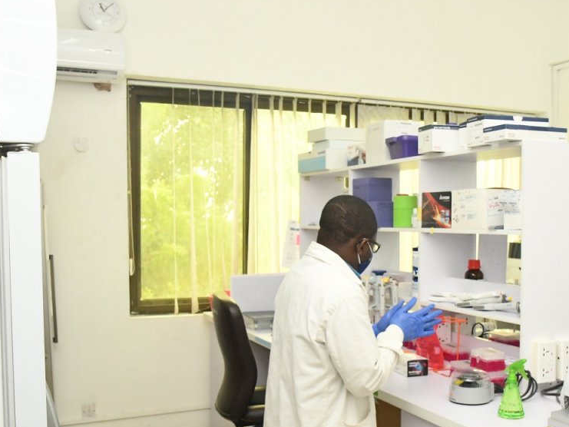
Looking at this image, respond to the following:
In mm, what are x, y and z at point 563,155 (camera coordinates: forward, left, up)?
(2454, -1028, 214)

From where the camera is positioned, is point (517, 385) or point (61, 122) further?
point (61, 122)

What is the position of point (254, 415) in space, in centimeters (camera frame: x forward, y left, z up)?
(290, 13, -87)

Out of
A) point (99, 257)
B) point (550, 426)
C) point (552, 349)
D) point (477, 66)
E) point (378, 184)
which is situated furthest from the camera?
point (477, 66)

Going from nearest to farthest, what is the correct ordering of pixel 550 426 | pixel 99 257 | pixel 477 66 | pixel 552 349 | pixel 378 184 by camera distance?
pixel 550 426, pixel 552 349, pixel 378 184, pixel 99 257, pixel 477 66

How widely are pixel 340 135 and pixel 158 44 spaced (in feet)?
3.99

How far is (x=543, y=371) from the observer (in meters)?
2.37

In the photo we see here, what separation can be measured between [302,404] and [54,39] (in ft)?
4.68

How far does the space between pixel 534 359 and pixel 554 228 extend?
0.48m

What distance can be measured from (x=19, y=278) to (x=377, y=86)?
155 inches

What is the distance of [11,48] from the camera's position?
37.9 inches

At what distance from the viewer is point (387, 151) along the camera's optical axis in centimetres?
327

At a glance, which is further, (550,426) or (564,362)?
(564,362)

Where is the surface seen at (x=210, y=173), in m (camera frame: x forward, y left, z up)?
(4.26, 0.46, 0.25)

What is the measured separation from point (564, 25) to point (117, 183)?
347 centimetres

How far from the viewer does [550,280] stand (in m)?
2.42

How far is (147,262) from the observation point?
13.7ft

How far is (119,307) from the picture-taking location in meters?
4.04

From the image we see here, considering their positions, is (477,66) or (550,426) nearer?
(550,426)

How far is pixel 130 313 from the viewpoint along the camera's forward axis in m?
4.10

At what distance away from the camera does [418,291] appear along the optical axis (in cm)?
294

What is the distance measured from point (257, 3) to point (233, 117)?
28.6 inches

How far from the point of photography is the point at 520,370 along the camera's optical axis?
87.9 inches
